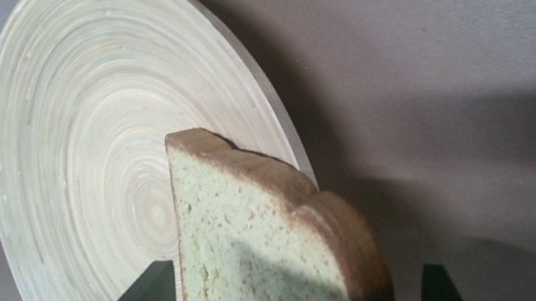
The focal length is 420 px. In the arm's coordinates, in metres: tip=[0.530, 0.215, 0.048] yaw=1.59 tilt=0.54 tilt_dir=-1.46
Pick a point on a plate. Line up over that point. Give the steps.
Plate: pixel (87, 142)
Spot straight below the gripper: (302, 275)
Error right in the image ≈ -0.209 m
Error up in the image ≈ 0.025 m
Image right, in the arm's axes = (cos(yaw), sin(yaw)) = (cos(1.59), sin(1.59)) = (-0.019, 1.000)
Image up, in the arm's axes = (-sin(yaw), cos(yaw)) = (-1.000, -0.019)
Move = error right × image right + error up × image up = -0.209 × (-0.019, 1.000) + 0.025 × (-1.000, -0.019) = (-0.021, -0.209) m
Goal = tip + move = (0.530, 0.215) + (-0.021, -0.209) = (0.509, 0.006) m
Distance to move = √((-0.021)² + (-0.209)²) = 0.210 m
Lined up already (within 0.02 m)? 0.210 ≥ 0.02, so no
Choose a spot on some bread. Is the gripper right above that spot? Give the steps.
Bread: pixel (277, 277)
Spot straight below the gripper: (302, 275)
Error right in the image ≈ -0.006 m
Error up in the image ≈ 0.001 m
Image right, in the arm's axes = (cos(yaw), sin(yaw)) = (cos(1.59), sin(1.59)) = (-0.019, 1.000)
Image up, in the arm's axes = (-sin(yaw), cos(yaw)) = (-1.000, -0.019)
Move = error right × image right + error up × image up = -0.006 × (-0.019, 1.000) + 0.001 × (-1.000, -0.019) = (-0.001, -0.006) m
Goal = tip + move = (0.530, 0.215) + (-0.001, -0.006) = (0.529, 0.209) m
Distance to move = √((-0.001)² + (-0.006)²) = 0.006 m
Lined up (within 0.02 m)? 0.006 < 0.02, so yes
